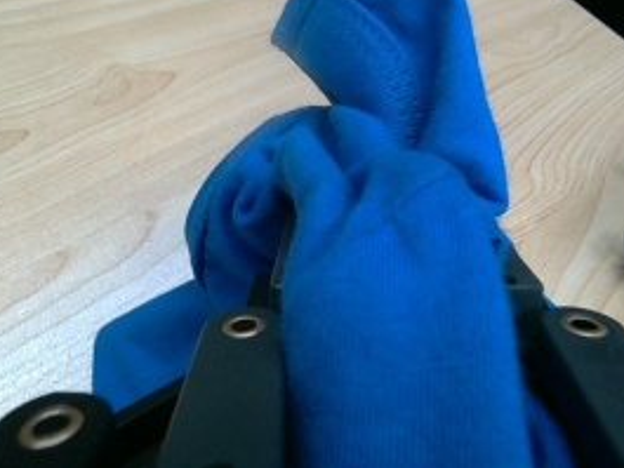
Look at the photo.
> How much is the distance from the spot at pixel (377, 238) to the spot at pixel (323, 24)? (Unit: cm) Use a full sentence.
The straight-line distance between the spot at pixel (377, 238) and the spot at pixel (323, 24) is 6.2cm.
> So how far away from us is the spot at pixel (455, 95) in this picture? (Unit: cm) Use a full sentence.
Along the camera's viewing axis, the spot at pixel (455, 95) is 9.7cm out.
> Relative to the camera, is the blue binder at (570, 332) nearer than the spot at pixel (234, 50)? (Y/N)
I don't see the blue binder anywhere in the frame.
> Point to a blue cloth.
(387, 255)
